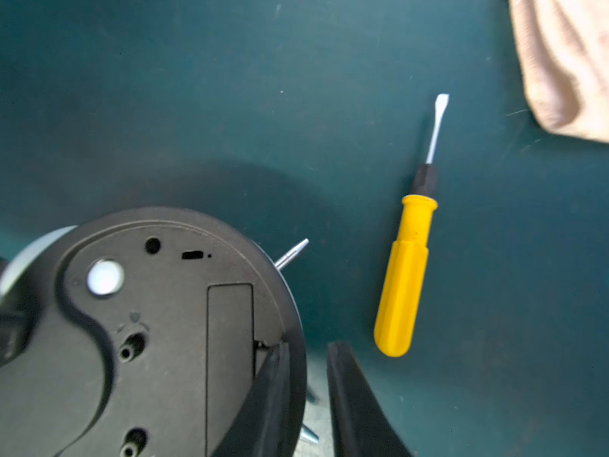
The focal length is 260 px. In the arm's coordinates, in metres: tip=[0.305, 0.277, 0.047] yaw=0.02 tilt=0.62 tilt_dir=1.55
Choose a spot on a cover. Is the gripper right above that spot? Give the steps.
Cover: at (230, 356)
Where the gripper would land: (304, 363)
Offset right in the image: about -0.026 m
Offset up in the image: about 0.004 m
Image right, in the arm's axes = (cos(yaw), sin(yaw)) = (cos(0.02), sin(0.02)) = (1.000, 0.020)
Image up, in the arm's axes = (-sin(yaw), cos(yaw)) = (-0.020, 1.000)
Move = offset right * image right + offset up * image up = -0.026 * (1.000, 0.020) + 0.004 * (-0.020, 1.000) = (-0.026, 0.003) m
New position = tip + move = (0.305, 0.277) + (-0.026, 0.003) = (0.279, 0.280) m
Length of the move = sqrt((-0.026)^2 + 0.003^2) = 0.026 m
Lined up (within 0.02 m)? 0.026 >= 0.02, so no
